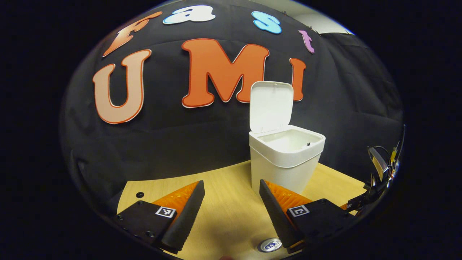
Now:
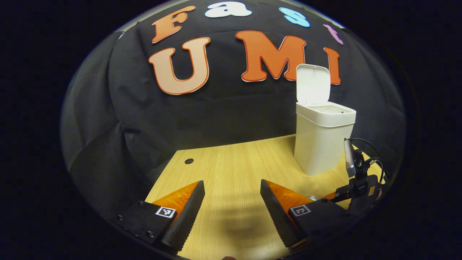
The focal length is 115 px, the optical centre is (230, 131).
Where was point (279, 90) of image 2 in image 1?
[229, 116]
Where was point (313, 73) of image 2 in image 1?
[273, 91]
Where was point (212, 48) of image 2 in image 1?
[152, 63]
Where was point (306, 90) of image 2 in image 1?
[264, 114]
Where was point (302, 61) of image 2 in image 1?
[260, 77]
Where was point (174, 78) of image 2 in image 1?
[110, 103]
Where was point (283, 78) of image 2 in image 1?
[235, 101]
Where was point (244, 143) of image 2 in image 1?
[193, 176]
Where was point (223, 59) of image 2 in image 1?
[161, 78]
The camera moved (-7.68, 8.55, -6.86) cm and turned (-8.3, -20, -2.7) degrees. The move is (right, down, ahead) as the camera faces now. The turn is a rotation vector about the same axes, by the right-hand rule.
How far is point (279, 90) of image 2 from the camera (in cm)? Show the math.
Match in image 1: (229, 116)
Lens distortion: too large to triangulate
Depth ~ 48.2 cm
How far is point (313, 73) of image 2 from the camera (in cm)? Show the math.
Match in image 1: (273, 91)
Lens distortion: too large to triangulate
Depth ~ 32.1 cm
